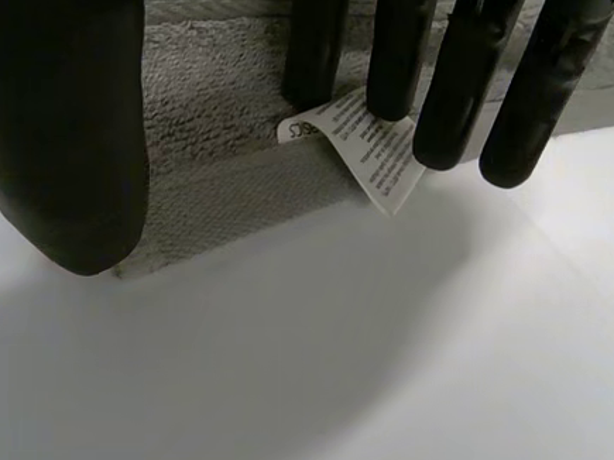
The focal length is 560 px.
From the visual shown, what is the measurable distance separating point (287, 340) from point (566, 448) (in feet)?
0.256

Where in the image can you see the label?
(362,153)

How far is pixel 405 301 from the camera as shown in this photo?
0.484ft

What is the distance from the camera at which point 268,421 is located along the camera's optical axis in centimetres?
12.0

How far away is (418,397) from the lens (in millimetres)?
135

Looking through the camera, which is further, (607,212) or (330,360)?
(607,212)

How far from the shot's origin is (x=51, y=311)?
4.62 inches

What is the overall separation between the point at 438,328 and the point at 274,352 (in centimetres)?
4.6

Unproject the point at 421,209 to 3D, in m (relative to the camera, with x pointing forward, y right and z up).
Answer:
(0.164, 0.034, 0.006)

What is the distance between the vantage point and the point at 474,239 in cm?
16.8

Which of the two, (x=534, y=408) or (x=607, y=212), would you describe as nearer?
(x=534, y=408)

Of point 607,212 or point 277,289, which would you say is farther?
point 607,212

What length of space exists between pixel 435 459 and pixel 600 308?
82 millimetres

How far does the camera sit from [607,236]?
0.197 m

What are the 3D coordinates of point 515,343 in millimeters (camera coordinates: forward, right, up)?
(153, 58, -32)

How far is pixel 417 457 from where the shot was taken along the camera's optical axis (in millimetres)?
126

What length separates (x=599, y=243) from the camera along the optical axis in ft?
0.629

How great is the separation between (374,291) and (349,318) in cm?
1.1
